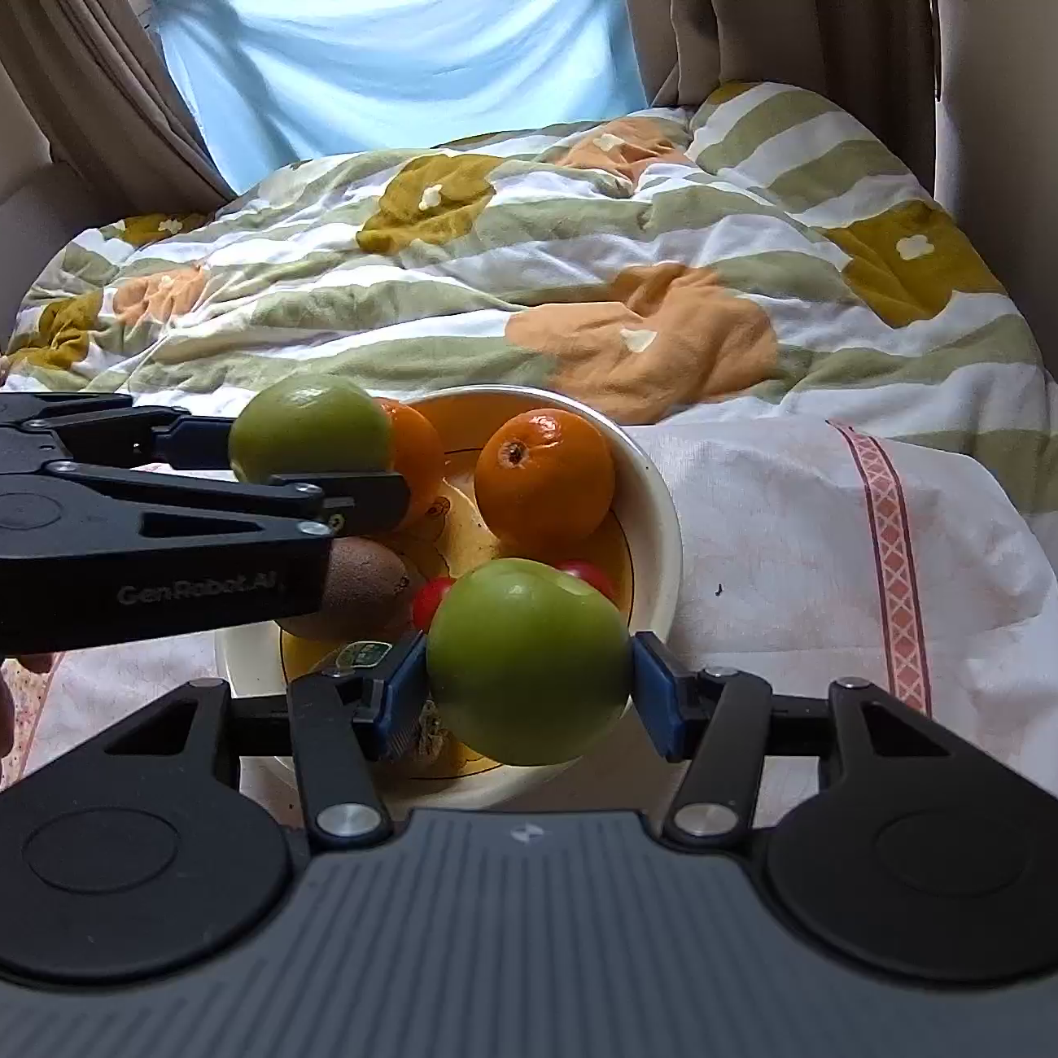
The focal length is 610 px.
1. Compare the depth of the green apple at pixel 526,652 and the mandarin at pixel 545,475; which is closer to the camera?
the green apple
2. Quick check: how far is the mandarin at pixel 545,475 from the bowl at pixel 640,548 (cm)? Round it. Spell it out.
five centimetres
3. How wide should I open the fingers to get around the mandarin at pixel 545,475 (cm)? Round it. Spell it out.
six centimetres
